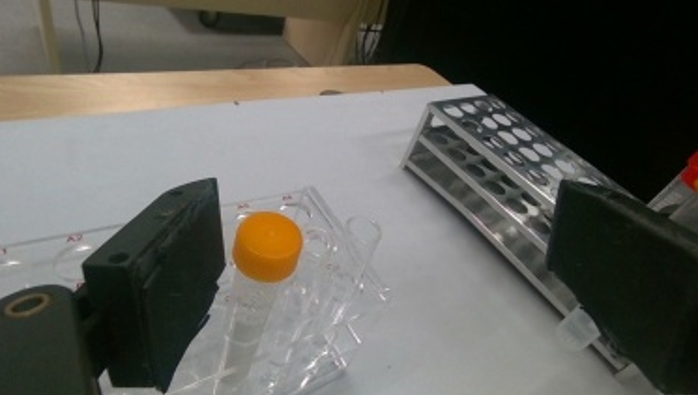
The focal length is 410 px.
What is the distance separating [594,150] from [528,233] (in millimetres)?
832

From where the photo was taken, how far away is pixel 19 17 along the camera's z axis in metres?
1.696

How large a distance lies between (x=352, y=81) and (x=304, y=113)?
0.168 meters

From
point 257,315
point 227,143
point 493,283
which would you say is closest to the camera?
point 257,315

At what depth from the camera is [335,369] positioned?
0.229m

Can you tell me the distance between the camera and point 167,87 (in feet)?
1.390

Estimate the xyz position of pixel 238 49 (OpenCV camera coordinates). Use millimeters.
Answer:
(-561, -750, 2047)

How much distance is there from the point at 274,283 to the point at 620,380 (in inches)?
11.08

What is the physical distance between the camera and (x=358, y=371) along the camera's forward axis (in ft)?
0.763

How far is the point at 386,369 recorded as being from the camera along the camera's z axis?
0.783 ft

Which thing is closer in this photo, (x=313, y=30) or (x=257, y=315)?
(x=257, y=315)

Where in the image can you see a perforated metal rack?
(498, 148)

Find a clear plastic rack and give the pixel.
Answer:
(322, 351)

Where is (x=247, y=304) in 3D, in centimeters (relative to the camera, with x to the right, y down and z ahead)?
(-3.4, 3.6, 13.5)

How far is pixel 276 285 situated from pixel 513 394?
0.648 feet

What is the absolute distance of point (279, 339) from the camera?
160 millimetres

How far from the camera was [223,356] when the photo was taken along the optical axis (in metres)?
0.149

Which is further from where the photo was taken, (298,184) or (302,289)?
(298,184)

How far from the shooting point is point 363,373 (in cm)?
23.3
